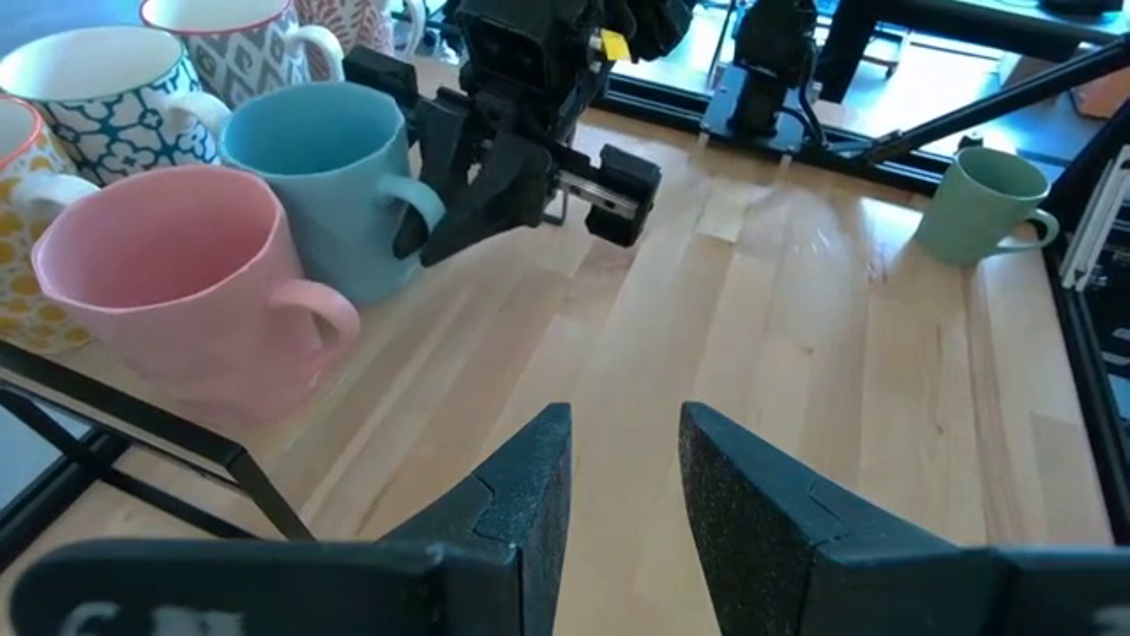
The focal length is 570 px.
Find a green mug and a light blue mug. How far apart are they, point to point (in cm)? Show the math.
Green mug: at (991, 193), depth: about 55.2 cm
Light blue mug: at (315, 135), depth: about 29.5 cm
Offset in the image plane: about 54.4 cm
Depth offset = 55.2 - 29.5 = 25.7 cm
Total distance = sqrt(offset in the image plane^2 + depth offset^2) = sqrt(54.4^2 + 25.7^2) = 60.2 cm
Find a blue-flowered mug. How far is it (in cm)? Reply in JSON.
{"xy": [108, 80], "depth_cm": 28.4}
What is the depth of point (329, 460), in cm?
42.9
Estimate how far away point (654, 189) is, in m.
0.301
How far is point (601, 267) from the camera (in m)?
0.584
